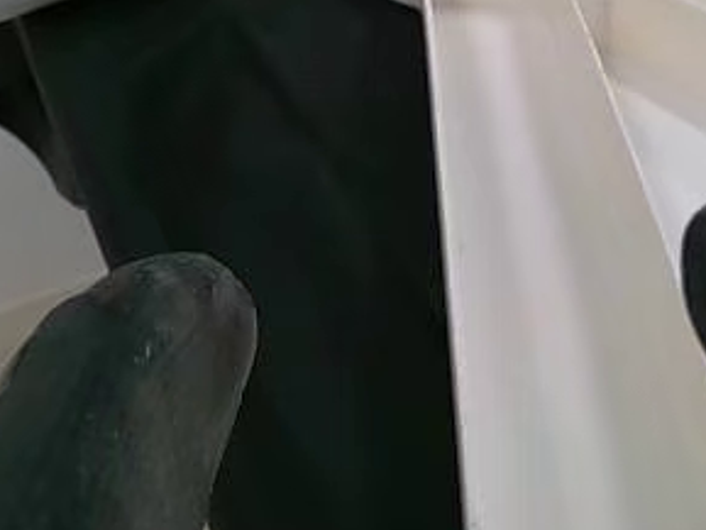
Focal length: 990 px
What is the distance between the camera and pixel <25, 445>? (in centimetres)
6.9 centimetres
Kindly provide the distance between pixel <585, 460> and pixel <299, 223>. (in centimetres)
14.6 centimetres
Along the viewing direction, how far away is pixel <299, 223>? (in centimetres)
32.9 centimetres
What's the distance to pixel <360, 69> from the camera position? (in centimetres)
40.4 centimetres
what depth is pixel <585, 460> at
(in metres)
0.211 metres
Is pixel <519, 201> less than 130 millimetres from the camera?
no
